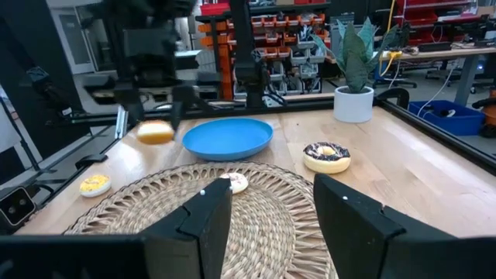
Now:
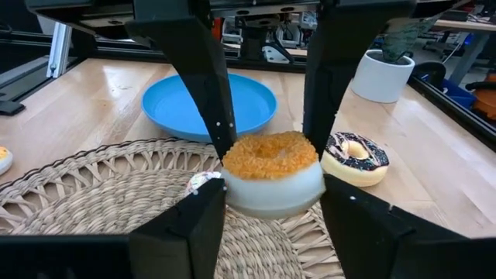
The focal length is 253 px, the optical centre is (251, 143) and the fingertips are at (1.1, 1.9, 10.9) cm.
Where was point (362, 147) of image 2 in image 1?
[331, 149]
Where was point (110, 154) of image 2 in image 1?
[167, 174]
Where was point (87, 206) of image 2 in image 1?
[160, 199]
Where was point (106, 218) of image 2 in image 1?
[172, 203]
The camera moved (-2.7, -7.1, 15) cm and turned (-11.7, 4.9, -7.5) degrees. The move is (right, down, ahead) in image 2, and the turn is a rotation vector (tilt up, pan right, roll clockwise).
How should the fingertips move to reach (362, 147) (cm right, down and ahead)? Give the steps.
In image 1: (331, 149)
Lens distortion: small
Without the rotation = (331, 149) rotated by (11.7, -4.9, 7.5) degrees = (310, 106)
Shift in x = 310 - 362 = -52 px
Pixels from centre = 310 - 251 = 59 px
Depth = (focal length * move right - pixels from centre * move ahead) / shift = (253 * (-2.7) - 59 * 15) / (-52) = (-683.1 - 885) / (-52) = -1568.1 / (-52) = 30.2 cm
Right of the camera = (x - centre x) * depth / focal length = (362 - 251) * 30.2 / 253 = 13.2 cm
Down from the camera = (y - centre y) * depth / focal length = (147 - 143) * 30.2 / 253 = 0.5 cm
From the fingertips = (right, down, depth) - fingertips = (13.2, 0.5, 30.2) - (1.1, 1.9, 10.9) = (12.1, -1.4, 19.3) cm
Between the fingers? no
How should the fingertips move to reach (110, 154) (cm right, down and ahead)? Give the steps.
In image 1: (167, 174)
Lens distortion: small
Without the rotation = (167, 174) rotated by (11.7, -4.9, 7.5) degrees = (142, 109)
Shift in y = 109 - 154 = -45 px
Pixels from centre = 109 - 143 = -34 px
Depth = (focal length * move down - pixels from centre * move ahead) / shift = (253 * (-7.1) - (-34) * 15) / (-45) = (-1796.3 - (-510)) / (-45) = -1286.3 / (-45) = 28.6 cm
Right of the camera = (x - centre x) * depth / focal length = (110 - 251) * 28.6 / 253 = -15.9 cm
Down from the camera = (y - centre y) * depth / focal length = (154 - 143) * 28.6 / 253 = 1.2 cm
From the fingertips = (right, down, depth) - fingertips = (-15.9, 1.2, 28.6) - (1.1, 1.9, 10.9) = (-17.0, -0.7, 17.7) cm
Between the fingers? no
